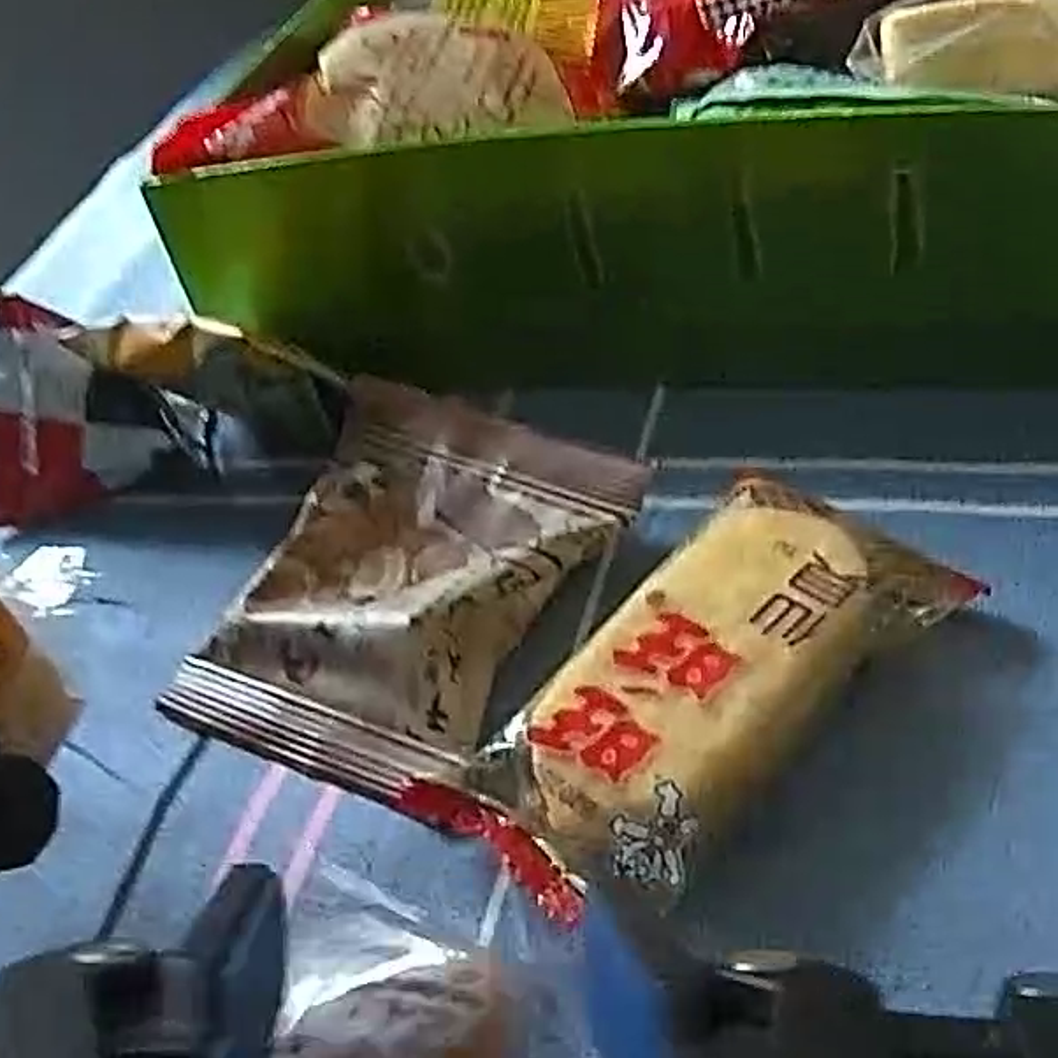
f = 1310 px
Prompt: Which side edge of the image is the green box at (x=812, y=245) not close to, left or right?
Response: Left.

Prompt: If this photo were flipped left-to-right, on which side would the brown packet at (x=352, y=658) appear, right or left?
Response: Right.

